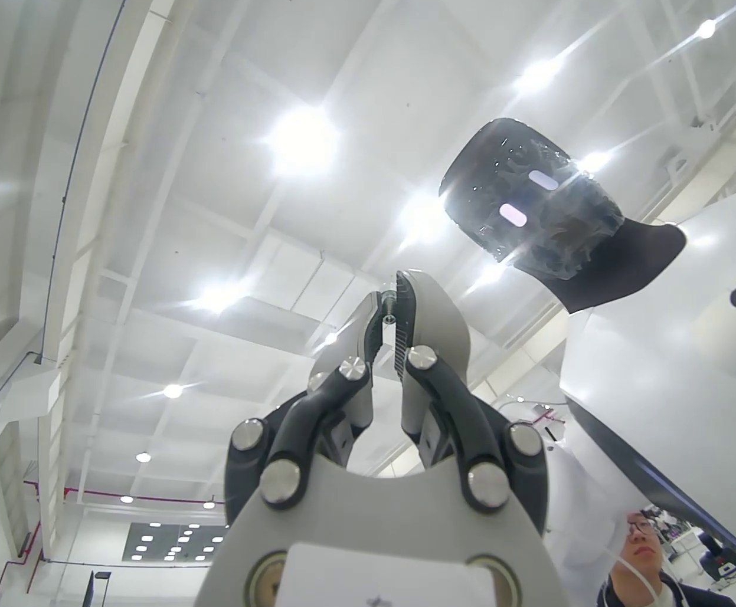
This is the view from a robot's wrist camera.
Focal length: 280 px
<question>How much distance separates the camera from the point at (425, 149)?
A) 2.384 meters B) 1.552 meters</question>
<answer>A) 2.384 meters</answer>
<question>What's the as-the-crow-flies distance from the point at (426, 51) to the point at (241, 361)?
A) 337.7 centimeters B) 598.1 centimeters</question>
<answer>A) 337.7 centimeters</answer>
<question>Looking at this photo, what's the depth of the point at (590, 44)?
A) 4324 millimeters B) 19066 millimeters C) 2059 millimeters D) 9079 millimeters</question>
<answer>C) 2059 millimeters</answer>
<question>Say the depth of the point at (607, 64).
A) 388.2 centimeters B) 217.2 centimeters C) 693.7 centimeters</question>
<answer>B) 217.2 centimeters</answer>
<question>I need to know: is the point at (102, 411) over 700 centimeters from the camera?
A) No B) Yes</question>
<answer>A) No</answer>
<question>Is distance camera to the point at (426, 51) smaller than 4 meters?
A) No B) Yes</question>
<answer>B) Yes</answer>
